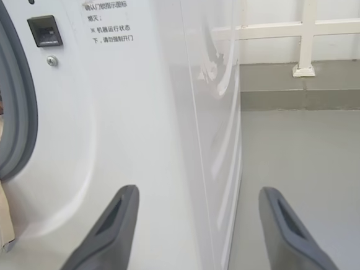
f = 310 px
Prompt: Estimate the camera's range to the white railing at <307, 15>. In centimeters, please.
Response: 85.5 cm or so.

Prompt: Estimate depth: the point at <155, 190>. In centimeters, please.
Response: I'd estimate 26.1 cm.

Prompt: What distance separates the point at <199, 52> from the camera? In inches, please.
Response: It's 10.3 in away.

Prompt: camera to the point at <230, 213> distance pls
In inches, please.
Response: About 21.0 in from the camera.

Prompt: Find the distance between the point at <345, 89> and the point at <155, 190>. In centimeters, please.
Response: Around 79.6 cm.

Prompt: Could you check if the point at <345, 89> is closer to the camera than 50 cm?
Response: No.

